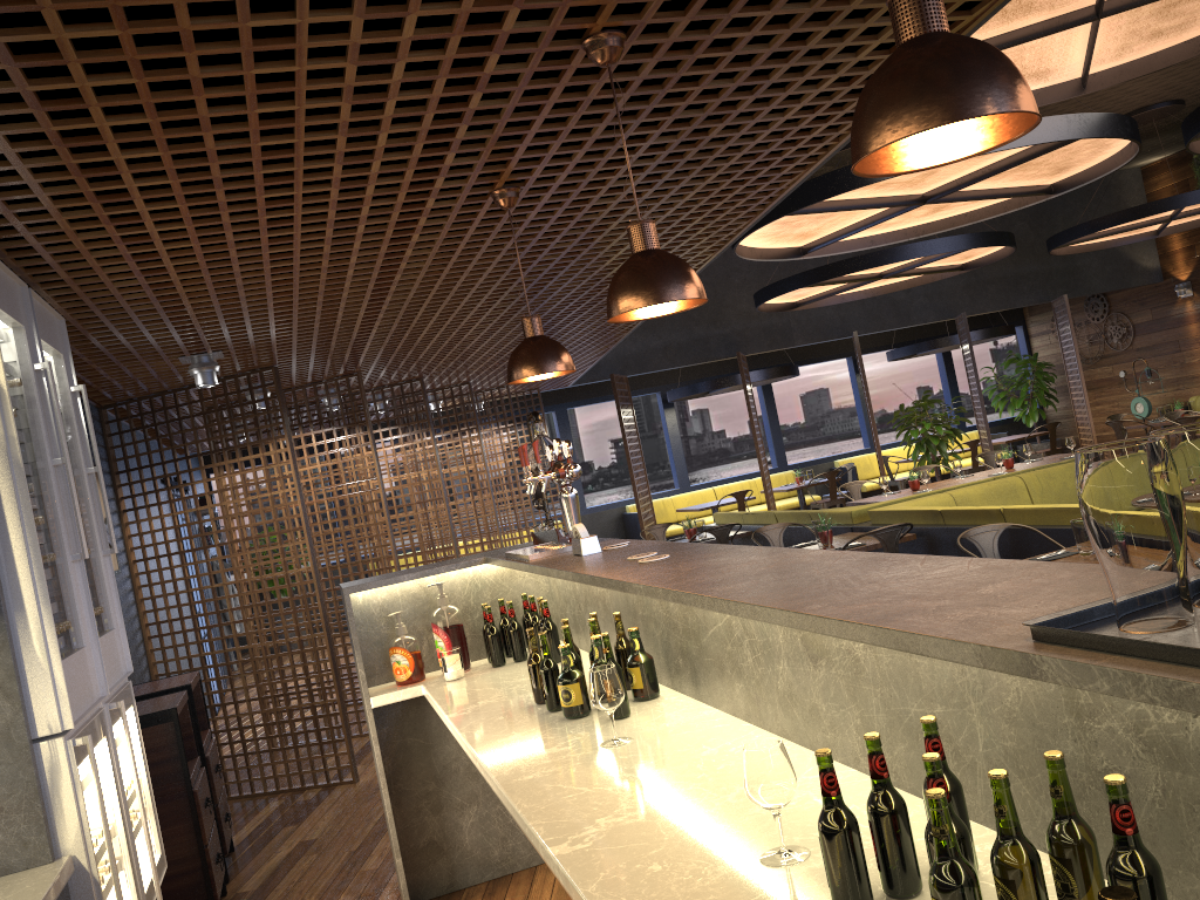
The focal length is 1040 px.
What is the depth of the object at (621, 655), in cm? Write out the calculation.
Edges: (618, 612), (627, 688)
Physical size ~ 25.6 cm
Apparent size = sqrt((627 - 618)**2 + (688 - 612)**2) = 77 px
Distance from the camera = focal length * physical size / apparent size = 1040 * 25.6 / 77 = 345.8 cm
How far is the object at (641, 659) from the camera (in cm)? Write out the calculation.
Edges: (632, 626), (648, 700)
Physical size ~ 23.6 cm
Apparent size = sqrt((648 - 632)**2 + (700 - 626)**2) = 76 px
Distance from the camera = focal length * physical size / apparent size = 1040 * 23.6 / 76 = 322.9 cm
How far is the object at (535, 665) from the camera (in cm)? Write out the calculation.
Edges: (529, 628), (540, 704)
Physical size ~ 25.5 cm
Apparent size = sqrt((540 - 529)**2 + (704 - 628)**2) = 77 px
Distance from the camera = focal length * physical size / apparent size = 1040 * 25.5 / 77 = 344.4 cm
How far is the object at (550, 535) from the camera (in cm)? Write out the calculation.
Edges: (531, 541), (570, 535)
Physical size ~ 16.0 cm
Apparent size = sqrt((570 - 531)**2 + (541 - 535)**2) = 39 px
Distance from the camera = focal length * physical size / apparent size = 1040 * 16.0 / 39 = 426.7 cm
